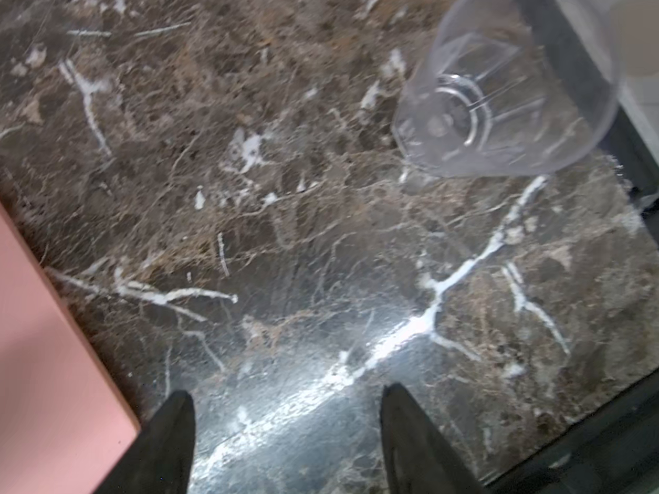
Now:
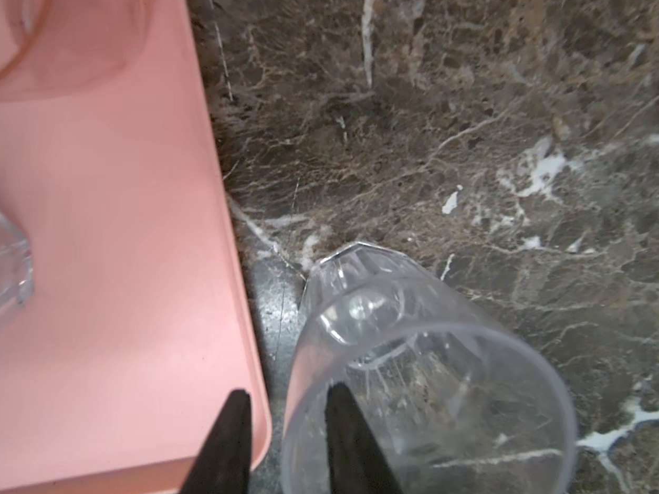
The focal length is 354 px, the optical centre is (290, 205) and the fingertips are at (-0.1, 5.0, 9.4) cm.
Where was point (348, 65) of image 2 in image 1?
[92, 150]
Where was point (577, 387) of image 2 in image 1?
[372, 287]
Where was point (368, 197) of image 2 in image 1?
[143, 223]
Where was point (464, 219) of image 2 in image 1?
[214, 206]
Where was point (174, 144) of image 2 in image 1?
[0, 258]
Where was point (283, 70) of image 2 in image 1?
[54, 173]
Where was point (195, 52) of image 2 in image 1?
out of view
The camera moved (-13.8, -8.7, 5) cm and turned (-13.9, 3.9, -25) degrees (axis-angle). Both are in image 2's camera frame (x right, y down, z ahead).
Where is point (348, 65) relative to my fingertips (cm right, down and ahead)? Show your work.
In image 1: (92, 150)
Lens distortion: small
With the camera's turn undone = (92, 150) rotated by (13.9, -3.9, 25) degrees = (106, -44)
Disparity in x = 106 - 348 = -242 px
Pixels from centre = 106 - 290 = -184 px
Depth = (focal length · move right - pixels from centre · move ahead) / disparity = (354 · (-13.8) - (-184) · 5) / (-242) = (-4885.2 - (-920)) / (-242) = -3965.2 / (-242) = 16.4 cm
Right of the camera ≈ 2.7 cm
Down from the camera ≈ -6.1 cm
From the fingertips = (right, down, depth) - fingertips = (2.7, -6.1, 16.4) - (-0.1, 5.0, 9.4) = (2.8, -11.1, 7.0) cm
Between the fingers? no
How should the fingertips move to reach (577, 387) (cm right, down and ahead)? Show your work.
In image 1: (372, 287)
Lens distortion: small
With the camera's turn undone = (372, 287) rotated by (13.9, -3.9, 25) degrees = (323, 222)
Disparity in x = 323 - 577 = -254 px
Pixels from centre = 323 - 290 = 33 px
Depth = (focal length · move right - pixels from centre · move ahead) / disparity = (354 · (-13.8) - 33 · 5) / (-254) = (-4885.2 - 165) / (-254) = -5050.2 / (-254) = 19.9 cm
Right of the camera ≈ 16.2 cm
Down from the camera ≈ 9.6 cm
From the fingertips = (right, down, depth) - fingertips = (16.2, 9.6, 19.9) - (-0.1, 5.0, 9.4) = (16.3, 4.6, 10.5) cm
Between the fingers? no
